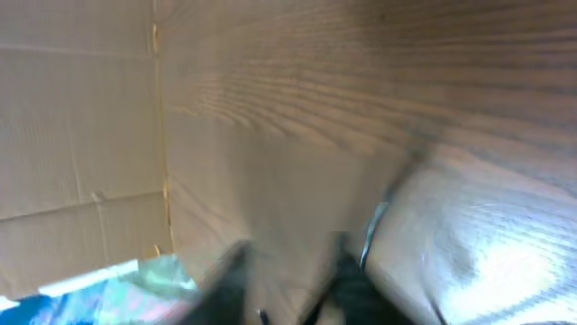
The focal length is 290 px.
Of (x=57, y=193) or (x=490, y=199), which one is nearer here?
(x=490, y=199)

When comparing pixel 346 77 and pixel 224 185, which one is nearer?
pixel 346 77

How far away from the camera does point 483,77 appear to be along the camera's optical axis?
0.186 m

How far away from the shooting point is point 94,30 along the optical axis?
71.0 centimetres

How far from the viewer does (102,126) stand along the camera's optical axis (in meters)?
0.760

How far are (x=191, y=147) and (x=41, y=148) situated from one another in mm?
377

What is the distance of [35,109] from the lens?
2.217ft

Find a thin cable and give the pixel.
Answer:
(370, 231)

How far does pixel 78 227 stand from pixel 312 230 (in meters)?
0.729

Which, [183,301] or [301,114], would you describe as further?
[183,301]

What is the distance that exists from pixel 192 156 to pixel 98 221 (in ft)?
1.240

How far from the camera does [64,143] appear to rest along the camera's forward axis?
0.720 meters

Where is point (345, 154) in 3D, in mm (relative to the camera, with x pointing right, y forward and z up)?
(59, 288, 6)

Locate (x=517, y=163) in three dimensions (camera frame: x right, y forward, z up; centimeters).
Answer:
(14.1, 17.7, -0.2)

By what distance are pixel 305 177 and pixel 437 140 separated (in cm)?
16.1

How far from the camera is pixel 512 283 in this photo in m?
0.187

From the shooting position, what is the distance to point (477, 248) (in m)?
0.201

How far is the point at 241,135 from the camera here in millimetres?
459
